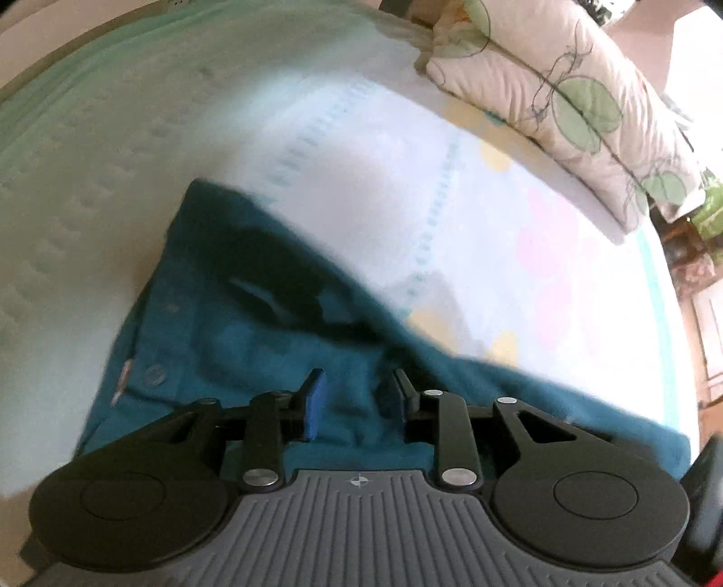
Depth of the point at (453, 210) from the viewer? I'd say 36.8 centimeters.
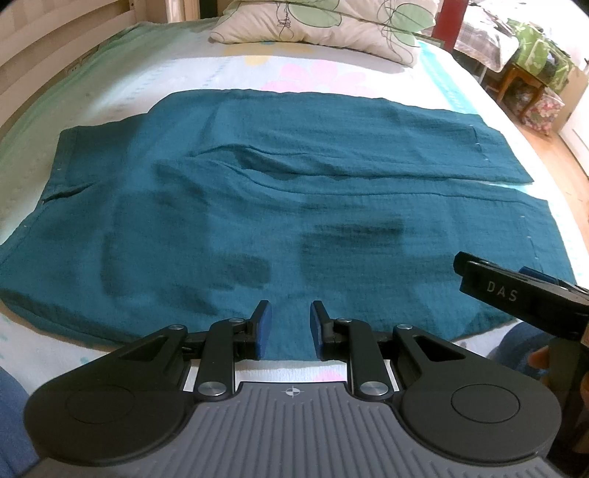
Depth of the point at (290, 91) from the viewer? I'd say 45.4 centimeters.
